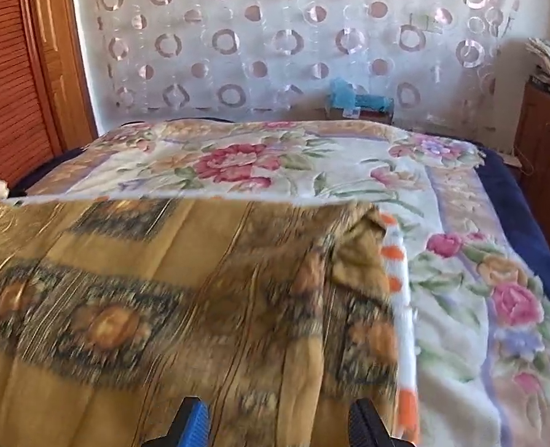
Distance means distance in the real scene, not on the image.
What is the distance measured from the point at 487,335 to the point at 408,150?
28.87 inches

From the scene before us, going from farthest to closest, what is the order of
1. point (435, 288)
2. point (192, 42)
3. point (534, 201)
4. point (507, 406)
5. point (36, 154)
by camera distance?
point (192, 42) → point (534, 201) → point (36, 154) → point (435, 288) → point (507, 406)

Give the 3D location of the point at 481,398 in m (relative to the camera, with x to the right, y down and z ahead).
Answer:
(0.303, 0.236, 0.449)

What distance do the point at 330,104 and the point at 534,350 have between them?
5.190 feet

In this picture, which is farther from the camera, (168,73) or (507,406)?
(168,73)

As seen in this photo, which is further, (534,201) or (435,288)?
(534,201)

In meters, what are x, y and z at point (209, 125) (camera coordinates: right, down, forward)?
(-0.243, -0.378, 1.396)

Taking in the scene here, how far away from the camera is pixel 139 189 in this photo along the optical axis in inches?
38.96

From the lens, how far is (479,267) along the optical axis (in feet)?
2.272

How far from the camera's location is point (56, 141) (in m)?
1.203

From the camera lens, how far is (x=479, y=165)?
1099 millimetres

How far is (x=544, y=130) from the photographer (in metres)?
1.459

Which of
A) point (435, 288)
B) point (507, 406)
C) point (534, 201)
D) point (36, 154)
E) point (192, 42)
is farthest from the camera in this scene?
point (192, 42)

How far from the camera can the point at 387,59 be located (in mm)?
1770

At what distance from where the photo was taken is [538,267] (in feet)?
2.270

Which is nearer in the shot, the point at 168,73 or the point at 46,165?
the point at 46,165

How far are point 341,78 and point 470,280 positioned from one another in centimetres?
148.6

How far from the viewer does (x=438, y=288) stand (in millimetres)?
631

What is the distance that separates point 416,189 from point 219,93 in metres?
1.396

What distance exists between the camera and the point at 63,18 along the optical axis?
171.3 cm

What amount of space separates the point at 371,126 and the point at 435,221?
58.8cm

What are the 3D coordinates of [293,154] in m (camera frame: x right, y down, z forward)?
(0.054, -0.206, 1.122)

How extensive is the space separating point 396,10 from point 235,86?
93.0cm
